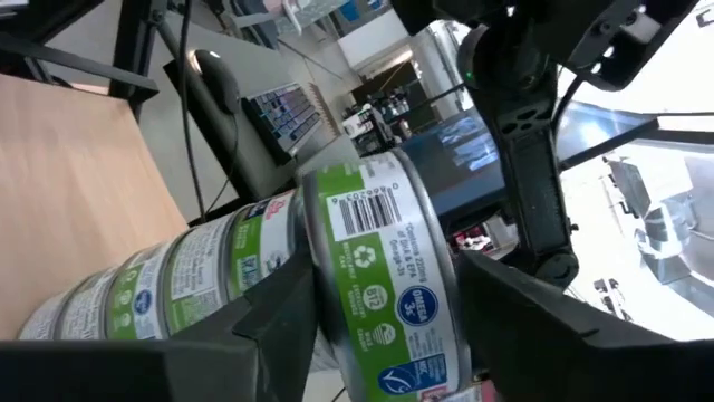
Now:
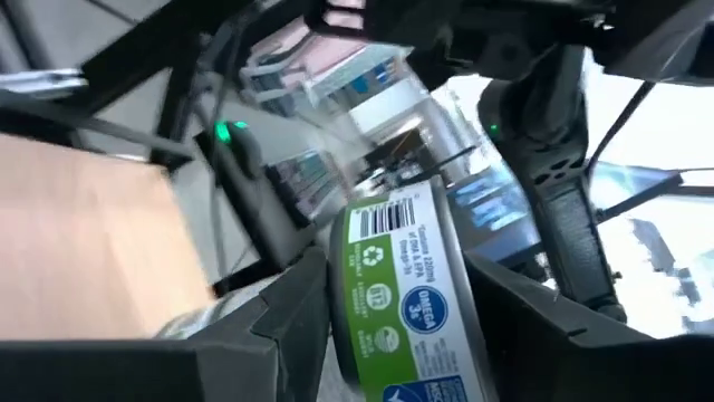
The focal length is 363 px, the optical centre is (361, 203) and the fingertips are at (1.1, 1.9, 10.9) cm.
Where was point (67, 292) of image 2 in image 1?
[29, 229]
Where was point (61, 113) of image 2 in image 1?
[7, 40]
